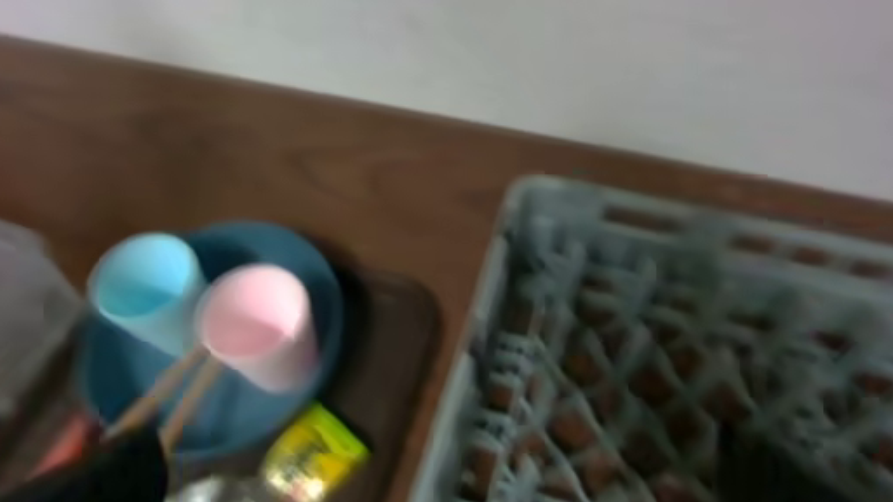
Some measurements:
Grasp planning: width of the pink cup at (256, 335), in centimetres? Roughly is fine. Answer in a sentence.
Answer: A gripper closing on the pink cup at (256, 335) needs an opening of about 8 centimetres.
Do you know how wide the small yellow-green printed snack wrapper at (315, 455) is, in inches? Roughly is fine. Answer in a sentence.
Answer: Measured across, the small yellow-green printed snack wrapper at (315, 455) comes to 3 inches.
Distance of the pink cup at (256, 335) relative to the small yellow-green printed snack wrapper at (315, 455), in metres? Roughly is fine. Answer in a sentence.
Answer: A string stretched from the small yellow-green printed snack wrapper at (315, 455) to the pink cup at (256, 335) would measure 0.10 metres.
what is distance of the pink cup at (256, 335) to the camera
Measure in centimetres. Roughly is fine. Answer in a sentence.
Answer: The estimated depth of the pink cup at (256, 335) from the camera is 42 centimetres.
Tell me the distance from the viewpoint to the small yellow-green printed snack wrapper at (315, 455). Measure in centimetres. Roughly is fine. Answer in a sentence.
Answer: From the lens, the small yellow-green printed snack wrapper at (315, 455) is about 42 centimetres away.
